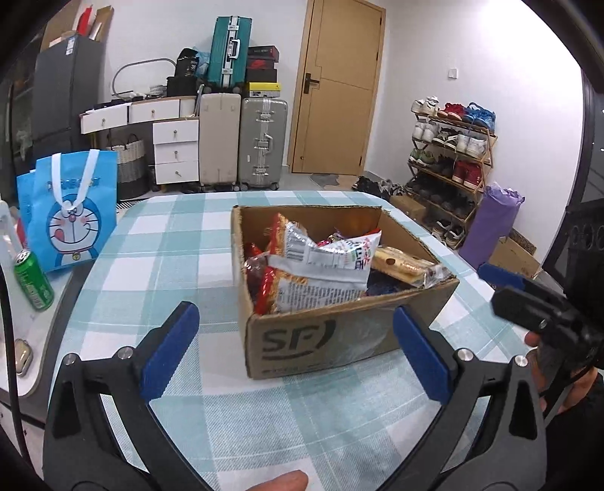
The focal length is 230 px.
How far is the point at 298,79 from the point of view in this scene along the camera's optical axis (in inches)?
95.57

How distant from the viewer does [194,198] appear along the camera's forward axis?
2.175 feet

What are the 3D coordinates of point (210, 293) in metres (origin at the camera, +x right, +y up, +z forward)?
(-0.137, -0.092, 0.351)

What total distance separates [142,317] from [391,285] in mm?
349

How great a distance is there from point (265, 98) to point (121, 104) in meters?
1.427

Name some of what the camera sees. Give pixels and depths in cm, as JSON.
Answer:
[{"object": "SF carton", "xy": [328, 335], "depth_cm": 20.3}]

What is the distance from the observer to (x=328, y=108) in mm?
2748

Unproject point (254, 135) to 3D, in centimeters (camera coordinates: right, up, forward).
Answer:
(-39.1, 97.9, 208.0)

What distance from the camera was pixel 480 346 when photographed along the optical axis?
0.282 meters

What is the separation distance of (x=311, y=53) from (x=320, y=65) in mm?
199

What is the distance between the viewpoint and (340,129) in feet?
9.695

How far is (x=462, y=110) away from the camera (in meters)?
1.471

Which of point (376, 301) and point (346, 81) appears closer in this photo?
point (376, 301)

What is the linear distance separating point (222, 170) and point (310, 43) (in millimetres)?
2011

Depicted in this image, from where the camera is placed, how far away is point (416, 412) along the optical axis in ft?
0.655

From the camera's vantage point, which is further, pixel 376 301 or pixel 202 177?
pixel 202 177

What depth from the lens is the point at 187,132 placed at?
1851 mm

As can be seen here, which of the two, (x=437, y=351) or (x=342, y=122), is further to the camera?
(x=342, y=122)
